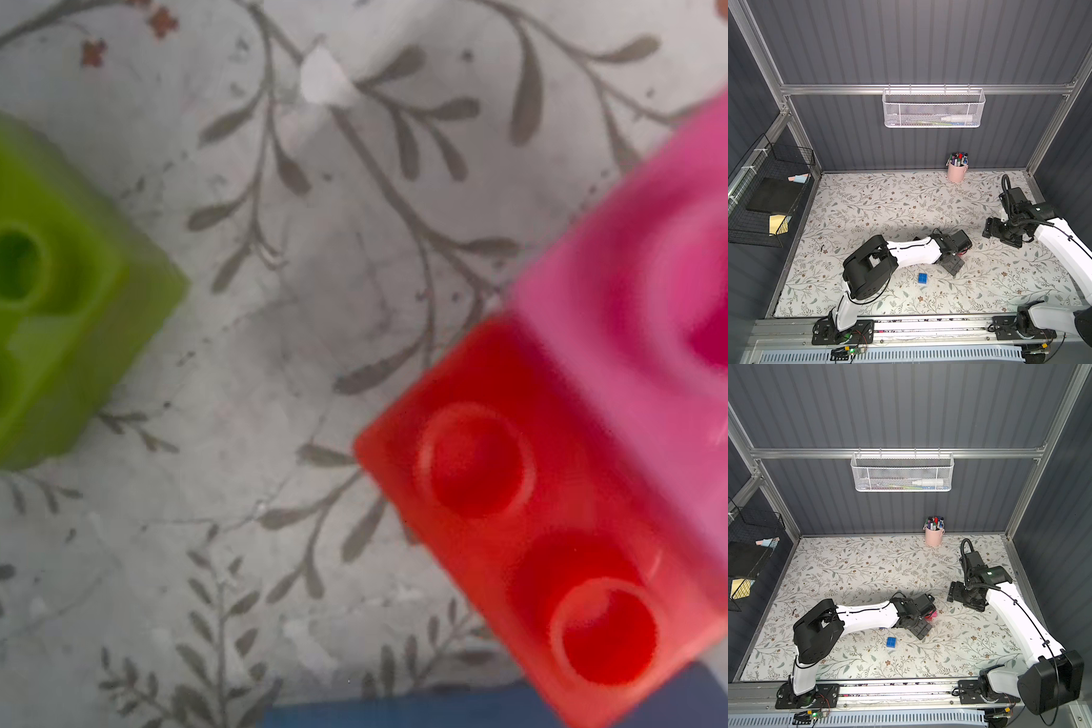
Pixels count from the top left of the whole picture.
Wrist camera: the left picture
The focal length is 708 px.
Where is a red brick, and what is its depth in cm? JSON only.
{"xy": [526, 548], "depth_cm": 6.0}
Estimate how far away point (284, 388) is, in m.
0.100
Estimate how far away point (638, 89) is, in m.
0.092
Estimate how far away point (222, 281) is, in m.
0.099
